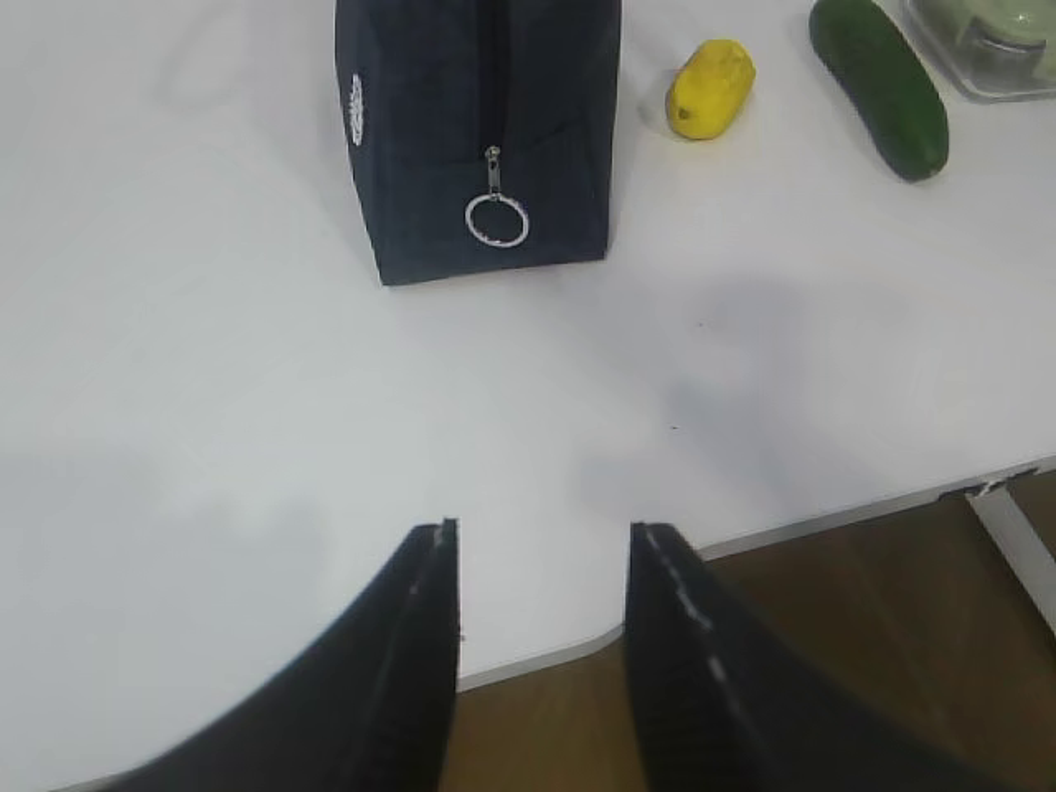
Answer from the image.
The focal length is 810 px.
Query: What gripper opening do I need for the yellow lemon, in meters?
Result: Approx. 0.043 metres
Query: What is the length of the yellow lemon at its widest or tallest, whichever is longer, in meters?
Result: Approx. 0.064 metres
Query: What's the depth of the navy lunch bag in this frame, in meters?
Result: Approx. 0.334 metres
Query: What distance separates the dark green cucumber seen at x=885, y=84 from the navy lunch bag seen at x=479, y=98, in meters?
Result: Approx. 0.275 metres
